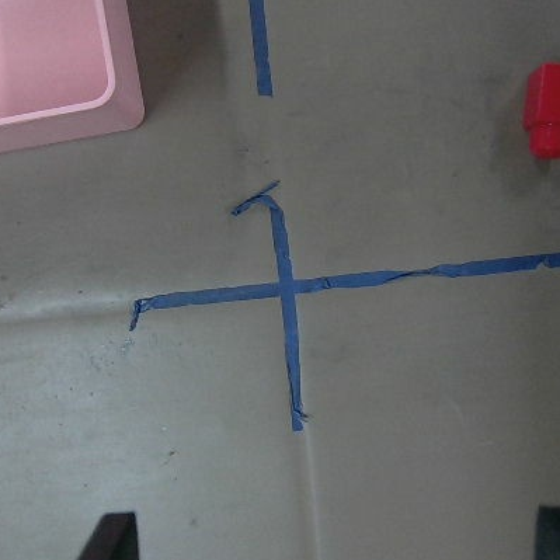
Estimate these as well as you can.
Q: am i left of the red block
A. No B. Yes
A: B
Q: Forward gap along the approach axis between gripper tips and the red block?
A. 7.6 cm B. 4.0 cm C. 14.4 cm D. 27.3 cm
A: D
Q: In the tool frame, what's the up-or-down component of the offset to the red block from the tool axis?
A. down by 15.3 cm B. up by 15.3 cm
A: B
